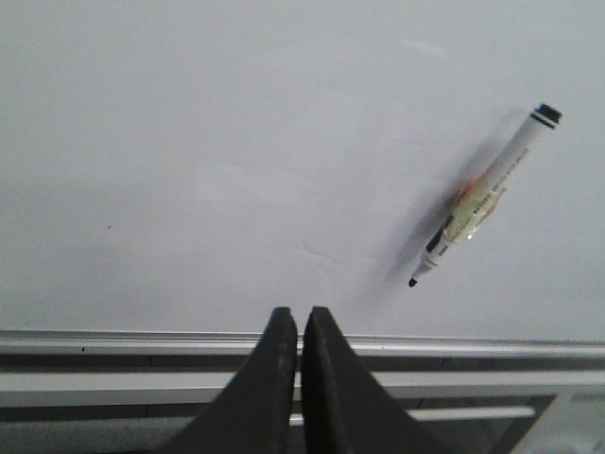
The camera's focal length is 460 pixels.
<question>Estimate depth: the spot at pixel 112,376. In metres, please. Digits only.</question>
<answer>0.339</answer>
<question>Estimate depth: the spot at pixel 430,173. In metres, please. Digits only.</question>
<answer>0.277</answer>
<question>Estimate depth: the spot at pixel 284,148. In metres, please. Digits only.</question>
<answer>0.253</answer>
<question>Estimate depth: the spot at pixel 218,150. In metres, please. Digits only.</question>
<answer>0.248</answer>
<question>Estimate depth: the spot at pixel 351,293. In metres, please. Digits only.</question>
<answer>0.324</answer>
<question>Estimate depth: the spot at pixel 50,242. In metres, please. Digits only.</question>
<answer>0.265</answer>
